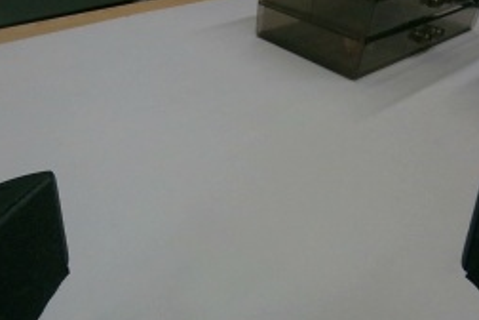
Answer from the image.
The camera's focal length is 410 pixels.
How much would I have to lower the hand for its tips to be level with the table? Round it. 9 centimetres.
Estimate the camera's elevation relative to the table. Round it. 17 centimetres.
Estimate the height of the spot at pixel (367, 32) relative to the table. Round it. 5 centimetres.
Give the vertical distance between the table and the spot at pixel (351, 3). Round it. 6 centimetres.
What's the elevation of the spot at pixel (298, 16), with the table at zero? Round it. 4 centimetres.
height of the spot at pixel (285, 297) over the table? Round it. 0 centimetres.
